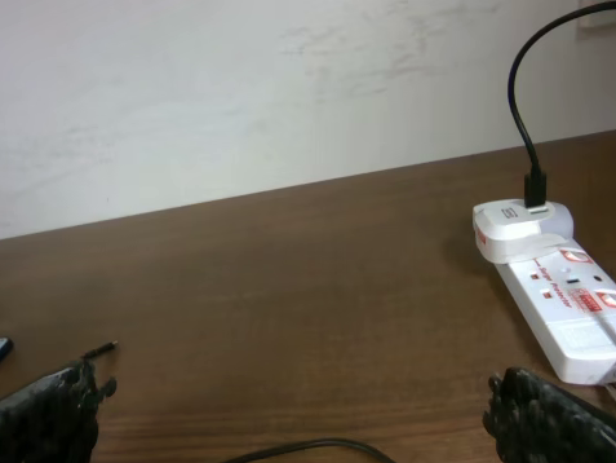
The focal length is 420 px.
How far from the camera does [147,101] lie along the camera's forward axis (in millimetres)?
578

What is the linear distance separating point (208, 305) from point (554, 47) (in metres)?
0.529

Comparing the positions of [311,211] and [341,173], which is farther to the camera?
[341,173]

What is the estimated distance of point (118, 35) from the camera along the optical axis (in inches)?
21.18

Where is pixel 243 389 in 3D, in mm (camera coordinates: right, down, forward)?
(-49, 120, 316)

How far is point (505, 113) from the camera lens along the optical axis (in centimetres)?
57.5

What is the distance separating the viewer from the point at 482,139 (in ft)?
1.948

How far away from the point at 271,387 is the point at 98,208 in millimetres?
488

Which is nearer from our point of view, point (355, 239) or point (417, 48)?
point (355, 239)

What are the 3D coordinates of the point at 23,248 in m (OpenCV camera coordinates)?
(-0.442, 0.027, 0.639)

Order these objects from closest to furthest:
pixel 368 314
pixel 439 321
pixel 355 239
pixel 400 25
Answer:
pixel 439 321 → pixel 368 314 → pixel 355 239 → pixel 400 25

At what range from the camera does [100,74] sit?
0.562 m

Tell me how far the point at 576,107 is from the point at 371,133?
278 millimetres

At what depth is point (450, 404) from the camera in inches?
10.75

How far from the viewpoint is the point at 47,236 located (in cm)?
66.7

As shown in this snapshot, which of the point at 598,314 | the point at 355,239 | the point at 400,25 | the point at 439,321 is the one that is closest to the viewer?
the point at 598,314

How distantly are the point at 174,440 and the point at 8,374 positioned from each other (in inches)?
8.29

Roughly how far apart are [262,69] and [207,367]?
0.390 metres

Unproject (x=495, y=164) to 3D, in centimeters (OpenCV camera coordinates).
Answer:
(25.1, -8.9, 56.4)

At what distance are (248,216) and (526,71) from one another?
41.3 cm

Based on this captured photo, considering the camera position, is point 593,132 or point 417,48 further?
point 593,132

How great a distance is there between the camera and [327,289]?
0.403 m

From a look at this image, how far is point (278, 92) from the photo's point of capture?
0.569 m
